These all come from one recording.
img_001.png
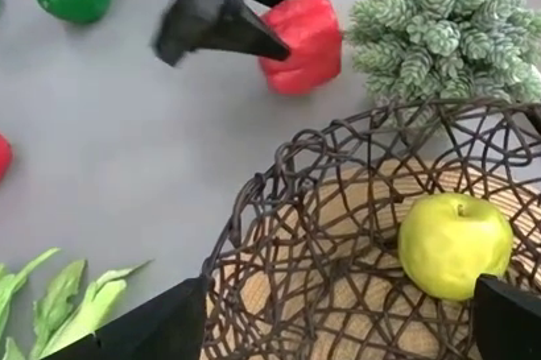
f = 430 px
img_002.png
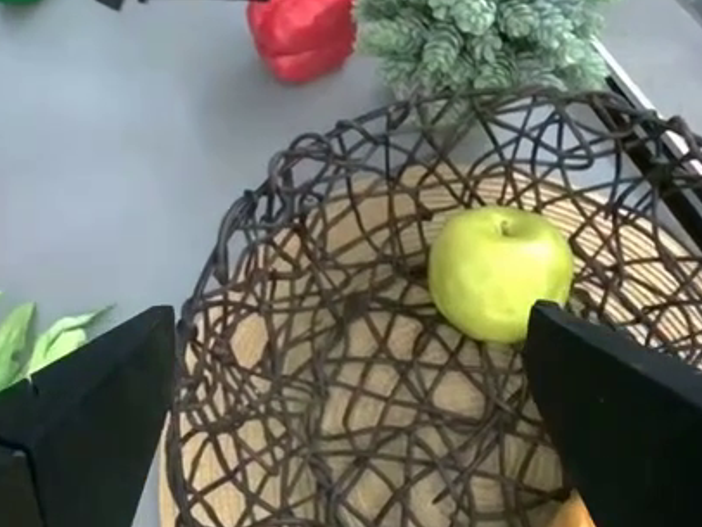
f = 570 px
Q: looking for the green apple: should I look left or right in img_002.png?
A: Right.
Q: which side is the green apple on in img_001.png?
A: Right.
